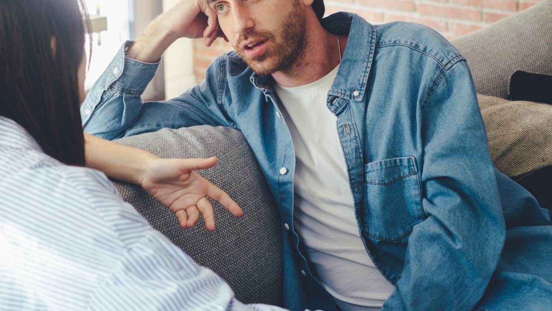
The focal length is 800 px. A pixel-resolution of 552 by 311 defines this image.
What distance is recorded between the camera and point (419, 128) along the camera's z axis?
1.52 metres

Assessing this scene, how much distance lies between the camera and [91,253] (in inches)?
32.4

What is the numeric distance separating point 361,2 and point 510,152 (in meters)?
2.58

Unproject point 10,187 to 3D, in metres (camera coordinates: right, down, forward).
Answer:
(-0.29, 0.03, 0.85)

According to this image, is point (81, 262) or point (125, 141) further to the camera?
point (125, 141)

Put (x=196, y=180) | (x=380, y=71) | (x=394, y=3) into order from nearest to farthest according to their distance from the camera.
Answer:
(x=196, y=180), (x=380, y=71), (x=394, y=3)

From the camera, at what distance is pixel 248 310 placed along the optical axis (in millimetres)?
896

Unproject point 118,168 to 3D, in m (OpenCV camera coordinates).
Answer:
(-0.27, 0.02, 1.36)

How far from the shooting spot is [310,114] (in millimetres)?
1678

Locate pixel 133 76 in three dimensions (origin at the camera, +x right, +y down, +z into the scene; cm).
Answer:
(-30, -17, 167)

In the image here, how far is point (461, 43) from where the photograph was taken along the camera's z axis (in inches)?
85.5

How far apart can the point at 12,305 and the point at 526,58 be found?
1612 millimetres

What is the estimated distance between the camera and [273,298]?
1.60 m

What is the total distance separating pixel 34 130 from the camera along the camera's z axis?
0.94 meters

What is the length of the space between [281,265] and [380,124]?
0.34 m

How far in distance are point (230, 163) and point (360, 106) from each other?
280 millimetres

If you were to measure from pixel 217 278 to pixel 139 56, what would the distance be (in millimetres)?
916

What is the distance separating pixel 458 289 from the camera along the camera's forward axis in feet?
4.74

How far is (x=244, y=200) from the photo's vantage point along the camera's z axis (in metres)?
1.54

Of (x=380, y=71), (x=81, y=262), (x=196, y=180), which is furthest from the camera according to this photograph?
(x=380, y=71)

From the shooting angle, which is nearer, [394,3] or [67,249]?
[67,249]

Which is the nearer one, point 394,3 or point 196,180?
point 196,180

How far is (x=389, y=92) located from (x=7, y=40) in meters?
0.85
